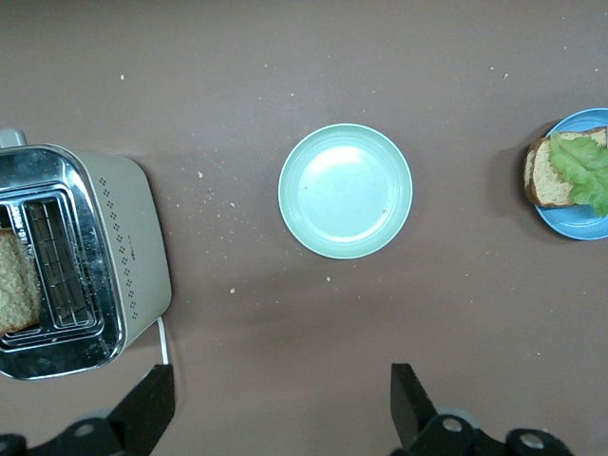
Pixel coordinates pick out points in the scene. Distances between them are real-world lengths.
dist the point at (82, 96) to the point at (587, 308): 86.6 centimetres.
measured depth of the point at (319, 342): 59.8 centimetres.
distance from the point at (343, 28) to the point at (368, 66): 6.5 centimetres.
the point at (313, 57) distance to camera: 54.3 centimetres.
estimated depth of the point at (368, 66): 54.7 centimetres.
